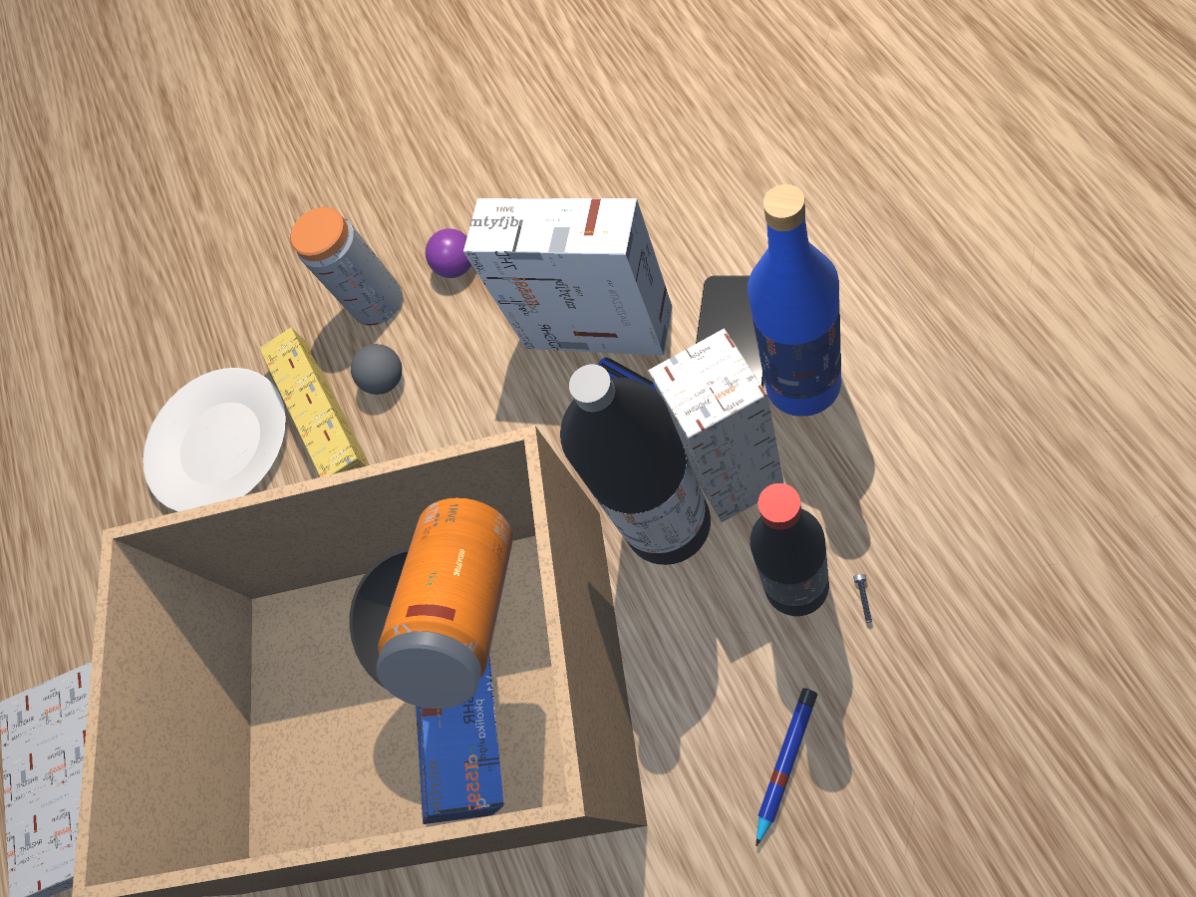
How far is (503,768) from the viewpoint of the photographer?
2.922ft

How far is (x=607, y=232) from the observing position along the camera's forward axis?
864mm

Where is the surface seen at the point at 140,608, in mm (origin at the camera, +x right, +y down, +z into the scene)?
(-407, 142, 846)

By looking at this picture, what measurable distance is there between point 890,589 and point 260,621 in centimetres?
64.4

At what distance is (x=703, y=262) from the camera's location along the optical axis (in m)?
1.06

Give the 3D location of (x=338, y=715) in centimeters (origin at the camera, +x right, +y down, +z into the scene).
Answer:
(-25.9, 26.6, 95.1)

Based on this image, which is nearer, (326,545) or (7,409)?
(326,545)

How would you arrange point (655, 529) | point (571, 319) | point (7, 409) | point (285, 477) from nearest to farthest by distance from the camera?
point (655, 529) → point (571, 319) → point (285, 477) → point (7, 409)

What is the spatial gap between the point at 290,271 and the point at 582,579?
0.63 m

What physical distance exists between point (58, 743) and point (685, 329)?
779 millimetres

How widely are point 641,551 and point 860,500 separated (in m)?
0.21

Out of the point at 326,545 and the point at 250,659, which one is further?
the point at 250,659

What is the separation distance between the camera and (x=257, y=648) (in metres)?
1.00

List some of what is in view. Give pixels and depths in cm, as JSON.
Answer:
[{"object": "bottle", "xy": [635, 464], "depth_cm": 71.7}, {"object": "box", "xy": [722, 422], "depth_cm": 74.9}]

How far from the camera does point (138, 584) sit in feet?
2.79

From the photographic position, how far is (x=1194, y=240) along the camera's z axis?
36.62 inches

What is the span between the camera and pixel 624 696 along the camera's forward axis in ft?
2.88

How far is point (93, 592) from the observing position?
108.3 cm
